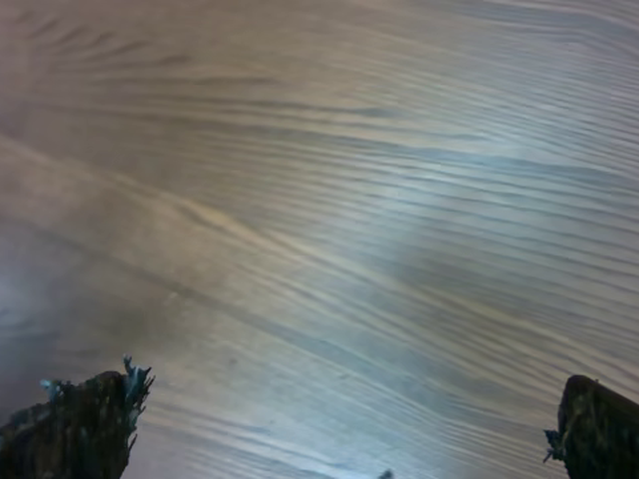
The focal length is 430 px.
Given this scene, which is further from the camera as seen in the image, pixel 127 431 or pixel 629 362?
pixel 629 362

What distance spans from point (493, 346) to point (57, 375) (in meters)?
0.405

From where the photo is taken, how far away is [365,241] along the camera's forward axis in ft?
1.118

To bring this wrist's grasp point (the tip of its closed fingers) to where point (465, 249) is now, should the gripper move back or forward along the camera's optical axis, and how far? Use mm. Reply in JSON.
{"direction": "forward", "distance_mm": 224}

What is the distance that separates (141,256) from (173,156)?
9.5 centimetres

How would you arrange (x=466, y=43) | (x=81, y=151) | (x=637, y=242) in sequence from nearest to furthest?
(x=637, y=242) → (x=466, y=43) → (x=81, y=151)

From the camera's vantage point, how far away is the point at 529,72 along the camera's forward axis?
11.80 inches

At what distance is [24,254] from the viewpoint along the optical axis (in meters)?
0.441

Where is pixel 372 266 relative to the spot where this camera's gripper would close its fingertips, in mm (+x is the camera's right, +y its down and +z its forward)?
(35, -13, 245)

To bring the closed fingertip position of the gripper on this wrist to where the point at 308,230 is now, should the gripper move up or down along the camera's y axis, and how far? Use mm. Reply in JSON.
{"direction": "up", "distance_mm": 41}

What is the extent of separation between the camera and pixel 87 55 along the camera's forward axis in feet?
1.346

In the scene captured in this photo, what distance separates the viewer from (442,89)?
31.8 cm

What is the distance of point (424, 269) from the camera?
0.328 m

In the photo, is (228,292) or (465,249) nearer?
(465,249)

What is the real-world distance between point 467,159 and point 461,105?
4.0cm

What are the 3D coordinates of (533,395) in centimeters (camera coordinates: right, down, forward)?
(15.9, 11.6, 30.8)

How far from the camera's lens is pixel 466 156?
0.315m

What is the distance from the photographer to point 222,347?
1.253 feet

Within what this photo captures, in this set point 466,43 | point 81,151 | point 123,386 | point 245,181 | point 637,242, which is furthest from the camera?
point 81,151

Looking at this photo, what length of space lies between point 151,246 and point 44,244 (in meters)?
0.119

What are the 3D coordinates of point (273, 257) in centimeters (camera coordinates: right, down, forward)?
(-3.7, 1.5, 36.4)

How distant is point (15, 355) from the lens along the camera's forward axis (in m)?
0.451

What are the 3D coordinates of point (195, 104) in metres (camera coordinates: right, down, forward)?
(-0.106, -0.117, 0.380)

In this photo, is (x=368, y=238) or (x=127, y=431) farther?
(x=368, y=238)

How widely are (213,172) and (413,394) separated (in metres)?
0.247

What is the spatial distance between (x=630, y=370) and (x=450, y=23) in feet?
0.932

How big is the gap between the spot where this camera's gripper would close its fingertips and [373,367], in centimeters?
26.0
